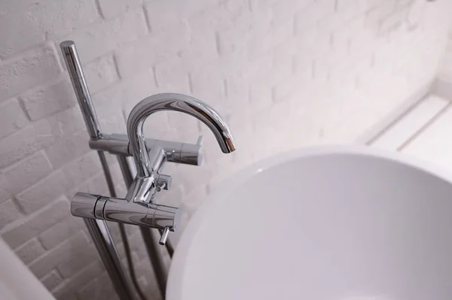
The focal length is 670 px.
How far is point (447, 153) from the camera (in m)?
1.966
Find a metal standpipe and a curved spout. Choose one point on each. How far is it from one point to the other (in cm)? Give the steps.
Metal standpipe: at (148, 236), depth ≈ 141.8 cm
Curved spout: at (174, 106), depth ≈ 109.9 cm
Gap in the image plane ≈ 26.6 cm
Depth gap = 141.8 - 109.9 = 31.9 cm
Total distance = sqrt(gap in the image plane^2 + depth gap^2) = sqrt(26.6^2 + 31.9^2) = 41.5 cm
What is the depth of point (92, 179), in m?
1.413
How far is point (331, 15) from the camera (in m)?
1.720
